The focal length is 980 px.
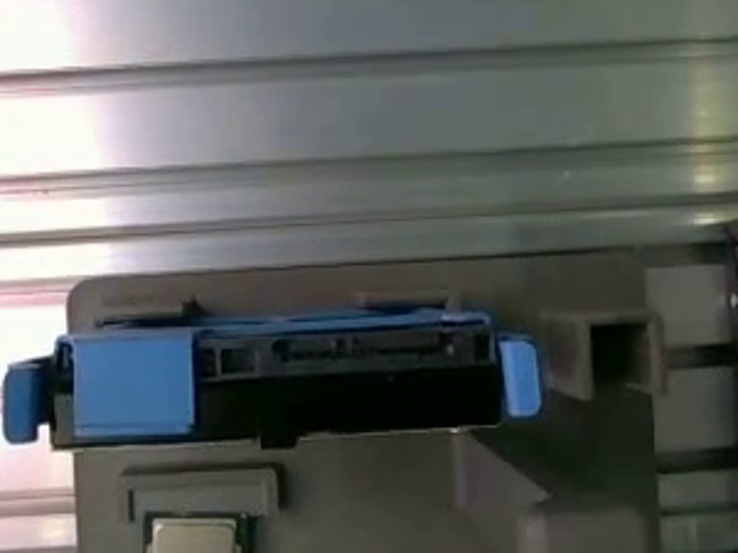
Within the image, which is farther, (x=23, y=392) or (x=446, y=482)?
(x=446, y=482)

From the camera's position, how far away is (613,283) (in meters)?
0.378

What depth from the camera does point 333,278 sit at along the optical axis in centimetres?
36.9

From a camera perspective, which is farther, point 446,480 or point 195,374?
point 446,480

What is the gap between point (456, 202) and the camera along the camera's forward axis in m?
0.378

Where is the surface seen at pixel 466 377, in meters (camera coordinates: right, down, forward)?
(0.021, 0.022, 0.217)

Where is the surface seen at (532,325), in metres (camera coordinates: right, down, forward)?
(0.061, 0.018, 0.374)

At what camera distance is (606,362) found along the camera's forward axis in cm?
36.5

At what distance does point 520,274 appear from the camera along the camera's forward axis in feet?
1.226

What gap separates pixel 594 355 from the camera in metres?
0.364

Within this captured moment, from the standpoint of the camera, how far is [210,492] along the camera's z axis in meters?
0.354

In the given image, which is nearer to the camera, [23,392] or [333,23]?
[23,392]

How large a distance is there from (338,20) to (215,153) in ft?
0.230

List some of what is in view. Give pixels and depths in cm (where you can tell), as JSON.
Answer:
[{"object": "table", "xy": [375, 6], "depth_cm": 37.5}, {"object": "disk", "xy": [254, 377], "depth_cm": 21.5}, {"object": "grey holder", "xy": [522, 497]}]

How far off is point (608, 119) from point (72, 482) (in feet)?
0.817

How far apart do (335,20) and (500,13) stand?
2.53 inches

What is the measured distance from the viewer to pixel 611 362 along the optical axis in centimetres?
36.3

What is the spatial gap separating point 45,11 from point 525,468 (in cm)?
24.3
